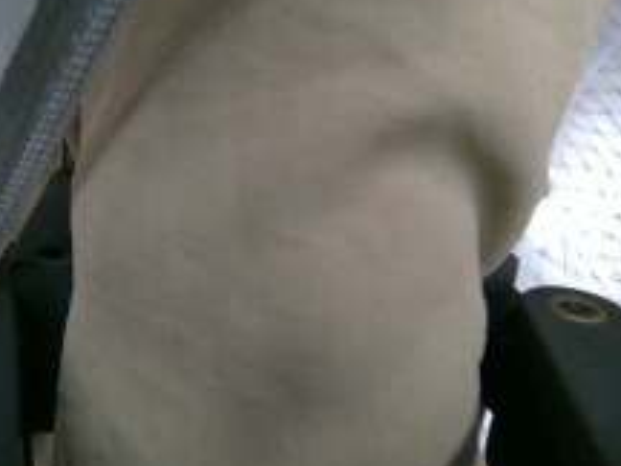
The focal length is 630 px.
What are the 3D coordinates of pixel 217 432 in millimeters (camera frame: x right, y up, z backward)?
(-10, -20, -64)

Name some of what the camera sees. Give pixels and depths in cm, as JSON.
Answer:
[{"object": "beige cloth", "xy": [291, 222], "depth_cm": 6.5}]

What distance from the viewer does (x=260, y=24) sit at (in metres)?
0.066

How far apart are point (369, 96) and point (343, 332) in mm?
24

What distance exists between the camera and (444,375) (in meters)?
0.068

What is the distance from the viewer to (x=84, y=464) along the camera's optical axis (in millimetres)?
64

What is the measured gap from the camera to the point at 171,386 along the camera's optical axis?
0.212ft

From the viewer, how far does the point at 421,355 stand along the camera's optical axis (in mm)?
67

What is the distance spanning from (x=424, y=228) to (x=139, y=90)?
3.4 centimetres

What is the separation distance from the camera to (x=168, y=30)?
0.066m

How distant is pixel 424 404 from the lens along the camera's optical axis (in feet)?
0.220

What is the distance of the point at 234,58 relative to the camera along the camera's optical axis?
0.216ft

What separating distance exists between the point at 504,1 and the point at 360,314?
1.46 inches

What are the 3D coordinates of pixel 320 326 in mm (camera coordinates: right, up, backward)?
(1, -9, -64)
